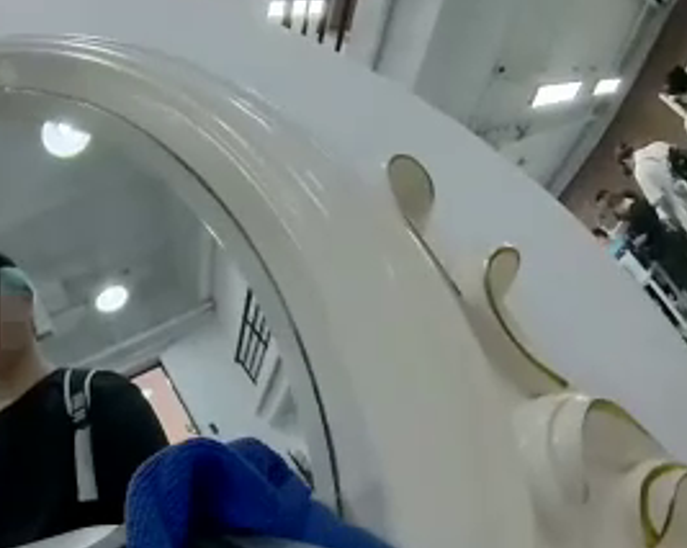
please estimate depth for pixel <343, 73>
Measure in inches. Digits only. 15.0
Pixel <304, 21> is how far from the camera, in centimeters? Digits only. 291.3
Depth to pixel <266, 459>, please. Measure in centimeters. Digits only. 10.5
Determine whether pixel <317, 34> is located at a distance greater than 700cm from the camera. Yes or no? No.
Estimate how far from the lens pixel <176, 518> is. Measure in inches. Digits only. 3.2
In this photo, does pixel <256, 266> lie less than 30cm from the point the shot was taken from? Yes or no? Yes.
